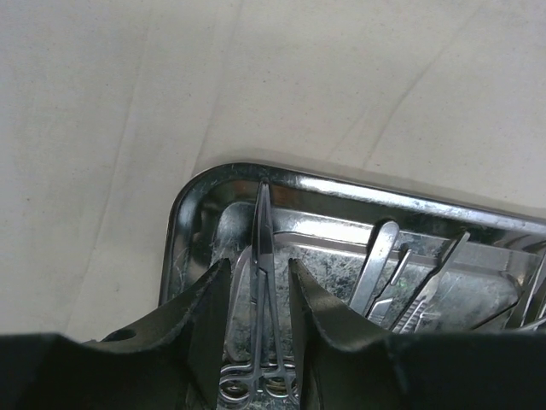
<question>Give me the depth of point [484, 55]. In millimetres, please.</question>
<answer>151 mm</answer>
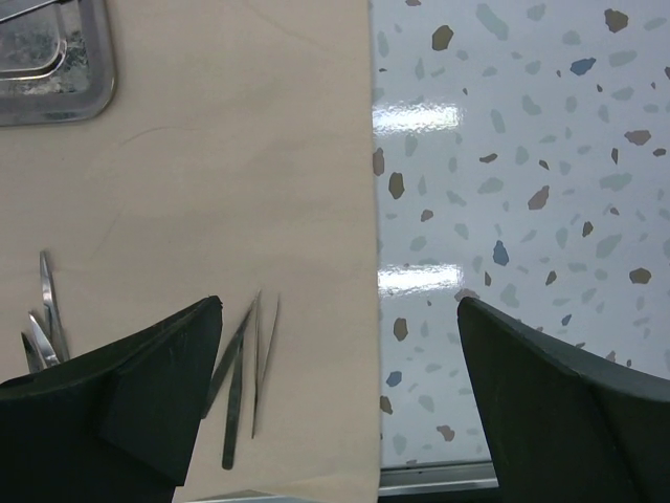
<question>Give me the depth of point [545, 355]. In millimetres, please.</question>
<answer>90 mm</answer>
